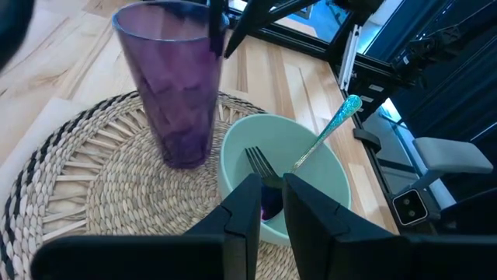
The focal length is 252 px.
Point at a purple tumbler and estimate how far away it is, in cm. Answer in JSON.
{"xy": [177, 85], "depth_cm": 21.2}
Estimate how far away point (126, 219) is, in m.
0.250
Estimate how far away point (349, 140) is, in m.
0.476
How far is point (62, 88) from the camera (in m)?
0.324
